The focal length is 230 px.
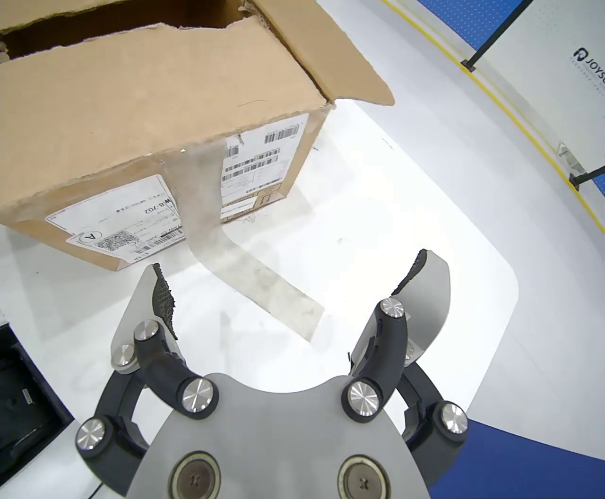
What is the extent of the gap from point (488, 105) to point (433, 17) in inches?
37.58

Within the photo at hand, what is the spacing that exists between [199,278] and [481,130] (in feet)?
7.52

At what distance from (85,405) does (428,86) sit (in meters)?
2.35

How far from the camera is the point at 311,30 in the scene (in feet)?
0.68

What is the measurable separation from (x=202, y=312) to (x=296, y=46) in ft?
0.93

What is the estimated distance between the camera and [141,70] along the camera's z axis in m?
0.15

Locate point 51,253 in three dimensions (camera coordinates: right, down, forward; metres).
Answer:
(-0.255, 0.004, 0.247)

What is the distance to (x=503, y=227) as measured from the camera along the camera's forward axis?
4.411 feet

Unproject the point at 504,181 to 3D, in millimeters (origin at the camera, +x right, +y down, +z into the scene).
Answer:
(1585, -486, 1473)

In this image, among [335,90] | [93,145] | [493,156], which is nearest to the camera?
[93,145]

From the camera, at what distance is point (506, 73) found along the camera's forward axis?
5.440 feet

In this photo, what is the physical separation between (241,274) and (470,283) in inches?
14.71

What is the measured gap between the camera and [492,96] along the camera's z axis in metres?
1.74

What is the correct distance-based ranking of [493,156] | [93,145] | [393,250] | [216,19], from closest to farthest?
[93,145] < [216,19] < [393,250] < [493,156]

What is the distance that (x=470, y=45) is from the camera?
1725mm

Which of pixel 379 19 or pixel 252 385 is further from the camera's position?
pixel 379 19

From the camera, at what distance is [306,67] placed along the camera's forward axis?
18.5cm

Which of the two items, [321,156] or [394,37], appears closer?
[321,156]

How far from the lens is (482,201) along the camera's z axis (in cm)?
137.0

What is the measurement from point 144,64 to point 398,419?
0.45 m

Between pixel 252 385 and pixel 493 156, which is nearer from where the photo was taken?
pixel 252 385

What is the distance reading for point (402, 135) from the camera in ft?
4.56

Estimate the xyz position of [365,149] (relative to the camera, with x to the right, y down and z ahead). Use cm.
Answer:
(14.3, -17.3, 38.6)
